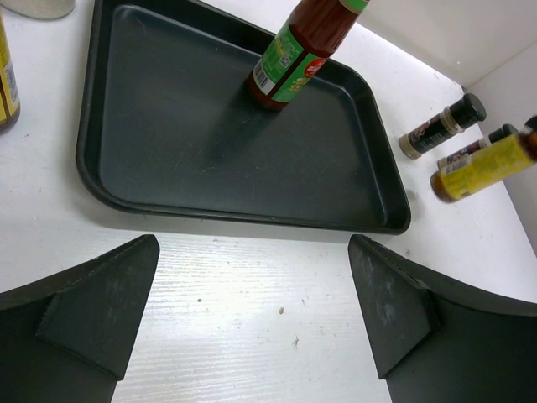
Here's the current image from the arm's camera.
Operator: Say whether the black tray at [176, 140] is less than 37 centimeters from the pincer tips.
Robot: Yes.
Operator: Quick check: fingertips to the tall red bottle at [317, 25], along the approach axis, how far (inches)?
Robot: 8.2 inches in the pointing direction.
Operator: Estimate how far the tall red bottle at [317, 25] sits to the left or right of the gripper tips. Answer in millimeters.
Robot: Approximately 51 millimeters right.
